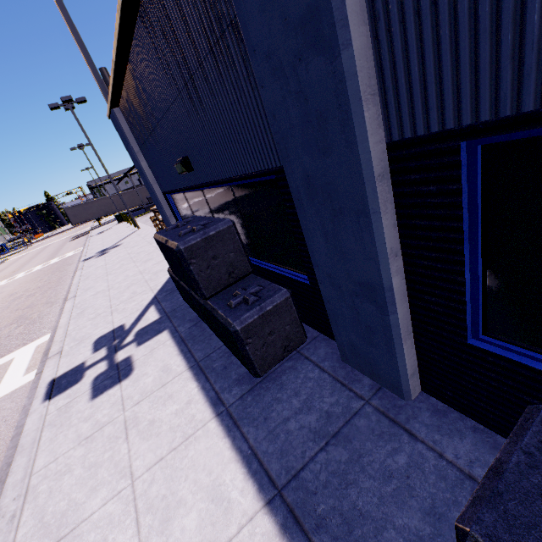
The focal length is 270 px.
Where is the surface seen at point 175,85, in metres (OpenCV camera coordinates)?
(-1.42, -2.75, 4.03)

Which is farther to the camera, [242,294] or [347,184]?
[242,294]

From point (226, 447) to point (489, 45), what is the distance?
3.85 meters

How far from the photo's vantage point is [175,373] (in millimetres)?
4512

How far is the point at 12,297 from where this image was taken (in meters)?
16.6

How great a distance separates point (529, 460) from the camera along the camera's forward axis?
4.56 ft

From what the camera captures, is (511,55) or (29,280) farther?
(29,280)

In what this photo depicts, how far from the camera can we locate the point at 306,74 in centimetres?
186

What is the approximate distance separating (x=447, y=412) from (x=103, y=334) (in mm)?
7238

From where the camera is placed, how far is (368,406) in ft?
9.62

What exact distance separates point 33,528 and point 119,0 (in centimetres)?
640

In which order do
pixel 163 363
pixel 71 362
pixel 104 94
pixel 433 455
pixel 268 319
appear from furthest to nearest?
1. pixel 104 94
2. pixel 71 362
3. pixel 163 363
4. pixel 268 319
5. pixel 433 455

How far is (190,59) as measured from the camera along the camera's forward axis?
335cm

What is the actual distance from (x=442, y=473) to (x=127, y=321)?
7.06 m

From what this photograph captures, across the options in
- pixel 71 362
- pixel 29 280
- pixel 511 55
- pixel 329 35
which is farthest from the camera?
pixel 29 280

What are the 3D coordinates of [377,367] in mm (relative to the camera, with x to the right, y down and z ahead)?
(1164, 1053, 2969)

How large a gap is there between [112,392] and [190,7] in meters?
5.50

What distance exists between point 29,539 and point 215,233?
4.02 metres

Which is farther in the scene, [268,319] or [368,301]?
[268,319]

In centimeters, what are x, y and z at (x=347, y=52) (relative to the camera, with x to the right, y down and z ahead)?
(45, -128, 158)

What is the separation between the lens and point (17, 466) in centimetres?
384

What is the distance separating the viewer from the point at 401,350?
2.55 metres

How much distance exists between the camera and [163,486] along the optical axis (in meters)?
2.92
